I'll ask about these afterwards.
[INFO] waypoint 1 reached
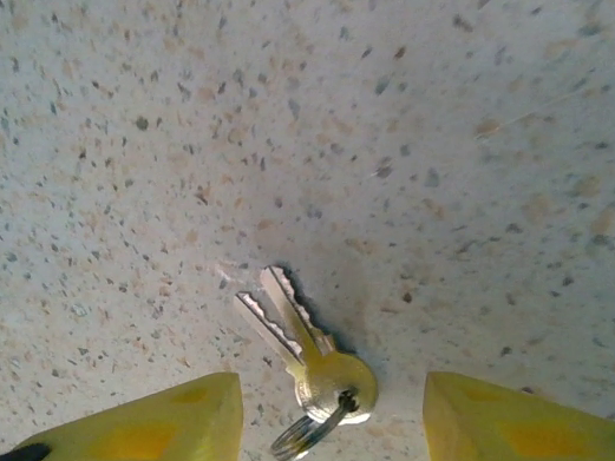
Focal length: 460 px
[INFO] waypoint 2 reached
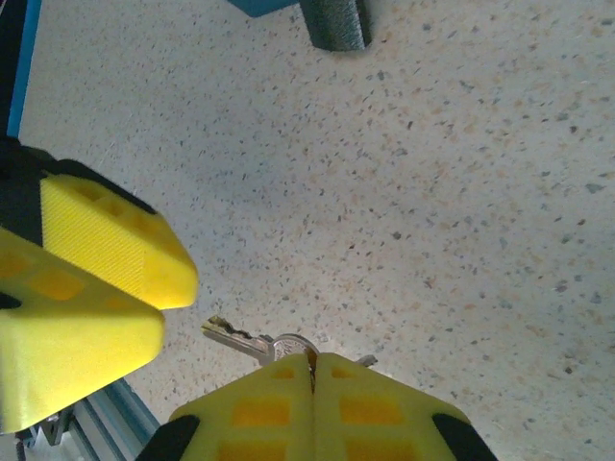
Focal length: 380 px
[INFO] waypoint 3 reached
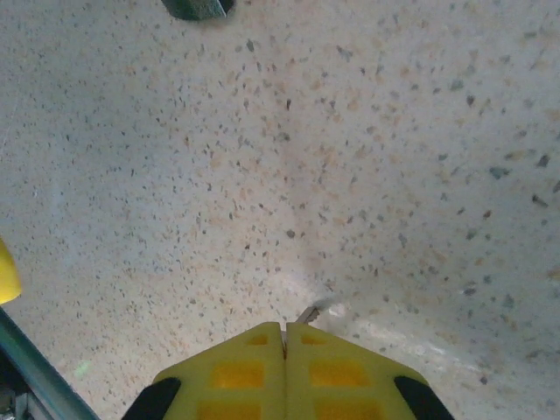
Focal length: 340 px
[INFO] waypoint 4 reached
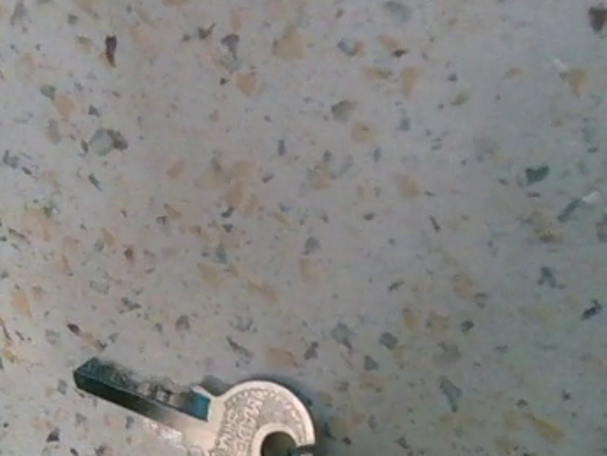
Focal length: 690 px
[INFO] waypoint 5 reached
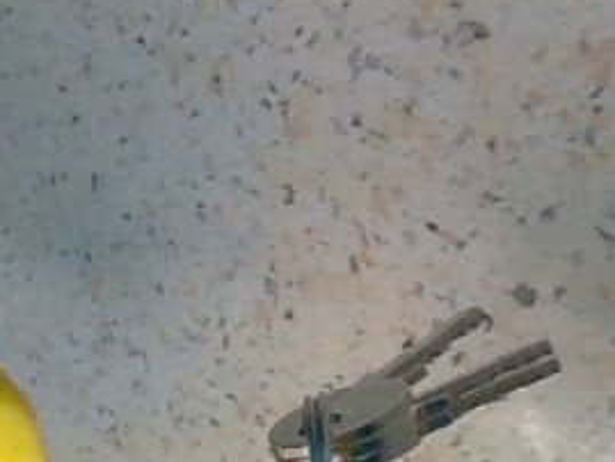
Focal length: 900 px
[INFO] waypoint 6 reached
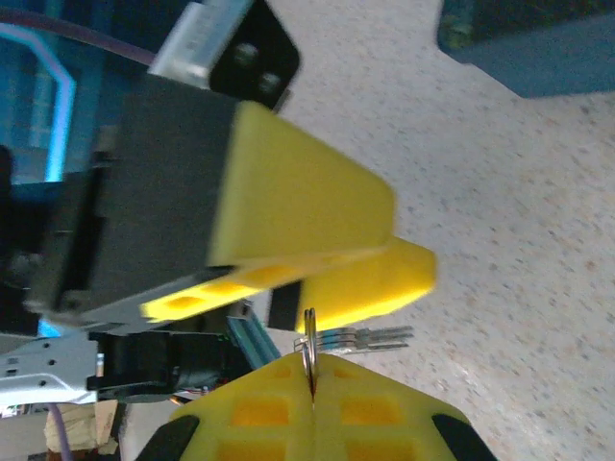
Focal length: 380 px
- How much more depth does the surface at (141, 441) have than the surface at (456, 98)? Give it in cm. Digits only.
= 49
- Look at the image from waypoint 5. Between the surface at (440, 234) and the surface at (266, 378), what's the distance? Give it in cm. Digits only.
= 5
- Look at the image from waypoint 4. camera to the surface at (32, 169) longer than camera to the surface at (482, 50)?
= Yes
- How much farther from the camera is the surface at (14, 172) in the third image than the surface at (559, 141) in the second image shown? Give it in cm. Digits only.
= 15
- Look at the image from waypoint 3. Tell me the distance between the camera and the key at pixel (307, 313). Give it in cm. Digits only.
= 13
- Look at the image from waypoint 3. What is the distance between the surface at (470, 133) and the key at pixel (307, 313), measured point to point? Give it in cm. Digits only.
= 8
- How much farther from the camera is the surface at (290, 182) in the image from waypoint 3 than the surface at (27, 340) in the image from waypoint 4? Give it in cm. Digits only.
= 2
